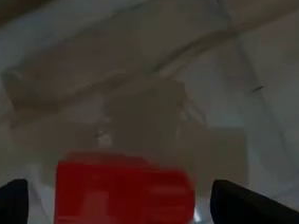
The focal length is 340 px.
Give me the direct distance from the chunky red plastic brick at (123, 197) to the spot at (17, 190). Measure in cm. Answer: 5.7
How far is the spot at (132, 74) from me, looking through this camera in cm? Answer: 17.2
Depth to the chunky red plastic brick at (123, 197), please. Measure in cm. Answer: 14.0
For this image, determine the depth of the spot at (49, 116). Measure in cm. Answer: 17.1
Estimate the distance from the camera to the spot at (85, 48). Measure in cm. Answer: 17.1
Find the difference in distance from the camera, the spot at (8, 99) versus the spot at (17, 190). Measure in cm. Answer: 7.9
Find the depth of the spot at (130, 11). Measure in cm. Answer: 17.1
